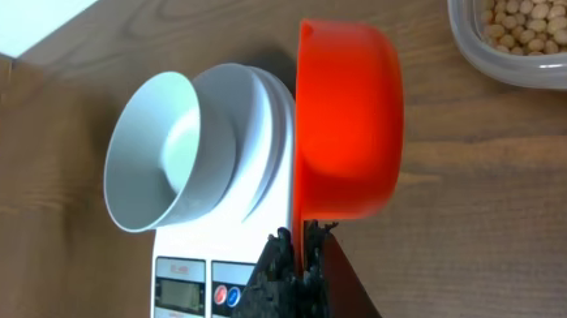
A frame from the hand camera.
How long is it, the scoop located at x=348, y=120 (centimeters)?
4.7 centimetres
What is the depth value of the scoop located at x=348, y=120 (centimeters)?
9.1 centimetres
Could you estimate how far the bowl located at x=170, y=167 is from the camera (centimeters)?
35.9 centimetres
